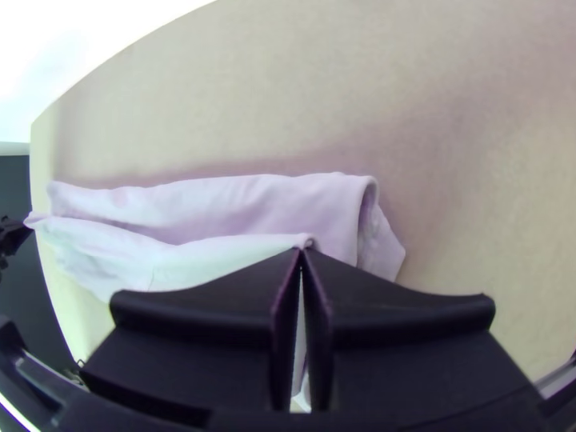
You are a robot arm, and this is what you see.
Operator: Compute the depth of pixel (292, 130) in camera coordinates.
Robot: 19.6 centimeters.
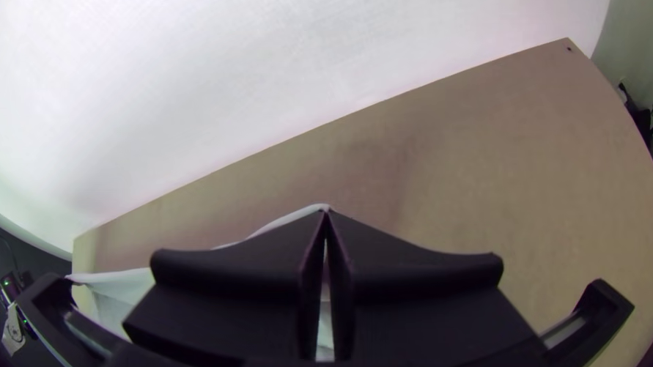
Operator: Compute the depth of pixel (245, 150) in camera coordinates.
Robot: 28.0 centimeters.
